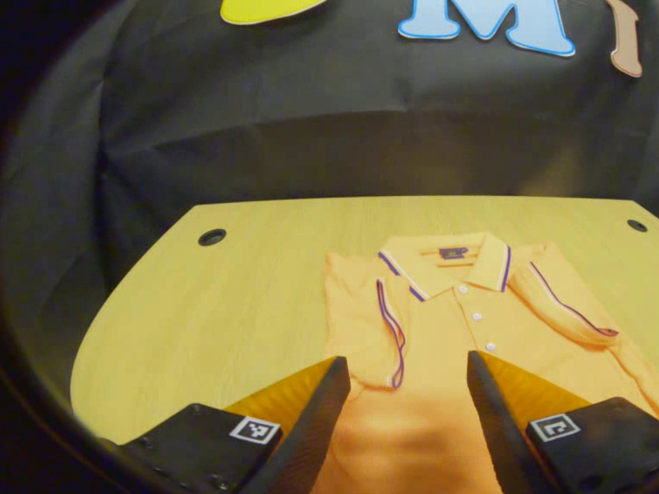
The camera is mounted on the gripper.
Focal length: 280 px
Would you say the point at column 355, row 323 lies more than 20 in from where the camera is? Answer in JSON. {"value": false}
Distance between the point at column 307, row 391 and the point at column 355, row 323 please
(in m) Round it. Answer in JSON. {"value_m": 0.16}
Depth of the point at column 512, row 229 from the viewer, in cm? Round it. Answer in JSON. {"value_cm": 37}
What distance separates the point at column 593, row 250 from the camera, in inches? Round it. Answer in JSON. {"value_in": 11}
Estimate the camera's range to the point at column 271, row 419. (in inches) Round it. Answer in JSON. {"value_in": 3}
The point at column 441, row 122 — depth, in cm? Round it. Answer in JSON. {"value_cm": 44}
